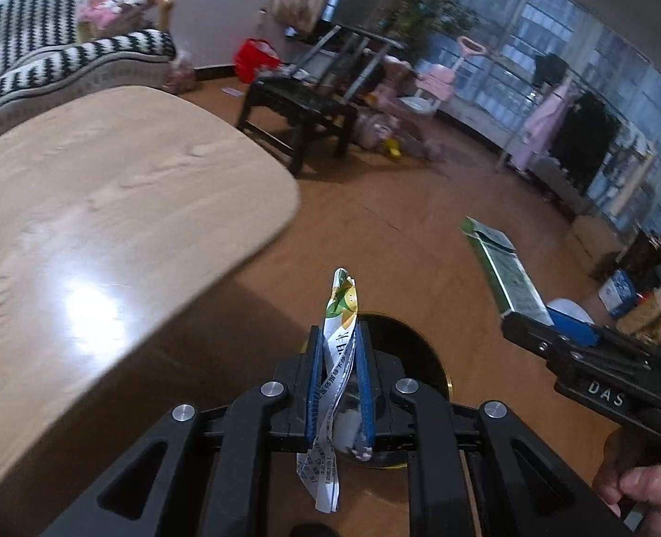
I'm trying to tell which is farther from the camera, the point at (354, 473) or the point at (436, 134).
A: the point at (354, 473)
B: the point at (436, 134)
B
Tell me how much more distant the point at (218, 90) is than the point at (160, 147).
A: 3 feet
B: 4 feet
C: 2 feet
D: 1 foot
B
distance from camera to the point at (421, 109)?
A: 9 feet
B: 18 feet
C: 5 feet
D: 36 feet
C
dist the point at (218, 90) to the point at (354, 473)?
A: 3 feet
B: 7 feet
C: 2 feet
B
